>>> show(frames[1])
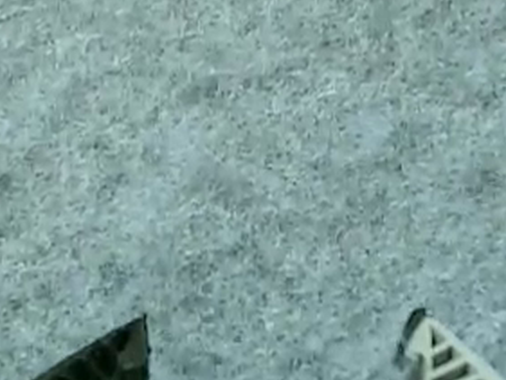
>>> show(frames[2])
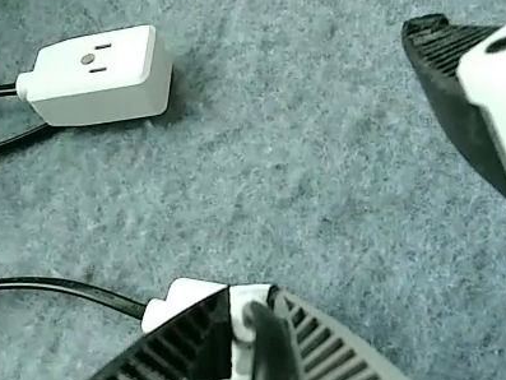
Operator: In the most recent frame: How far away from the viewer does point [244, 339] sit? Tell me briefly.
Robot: Roughly 12.9 cm from the viewpoint.
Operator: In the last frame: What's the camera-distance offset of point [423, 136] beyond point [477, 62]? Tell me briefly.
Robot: Point [423, 136] is farther by 10.6 cm.
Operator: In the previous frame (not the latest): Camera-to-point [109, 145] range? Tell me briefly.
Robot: The camera is 17.9 cm from point [109, 145].
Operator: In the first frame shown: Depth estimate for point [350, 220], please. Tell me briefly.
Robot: I'd say 17.5 cm.
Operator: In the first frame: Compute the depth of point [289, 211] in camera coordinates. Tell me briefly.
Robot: About 17.5 cm from the camera.
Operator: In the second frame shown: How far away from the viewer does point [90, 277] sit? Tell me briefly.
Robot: Somewhere near 20.9 cm.
